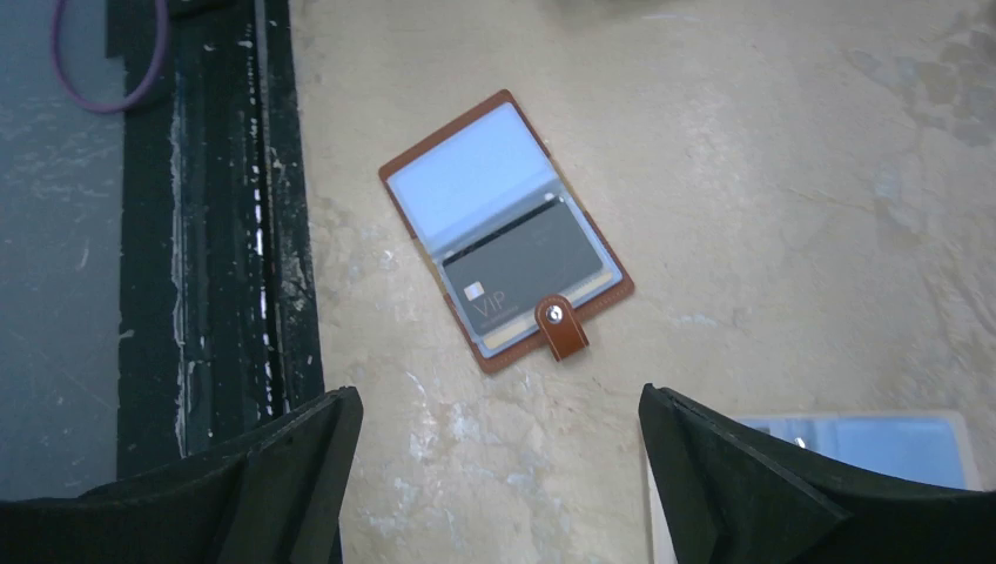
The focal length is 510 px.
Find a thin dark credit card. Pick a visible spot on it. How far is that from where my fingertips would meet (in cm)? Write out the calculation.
Where the fingertips would meet: at (500, 379), depth: about 14.8 cm
Thin dark credit card: at (533, 257), depth: about 30.9 cm
Ahead = object depth - fingertip depth = 30.9 - 14.8 = 16.1 cm
Right of the fingertips: about 1.8 cm
Down from the fingertips: about -4.5 cm
Total distance = sqrt(ahead^2 + right^2 + down^2) = sqrt(16.1^2 + 1.8^2 + (-4.5)^2) = 16.8 cm
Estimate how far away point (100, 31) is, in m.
0.42
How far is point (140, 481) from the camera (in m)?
0.07
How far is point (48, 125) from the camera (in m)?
0.41
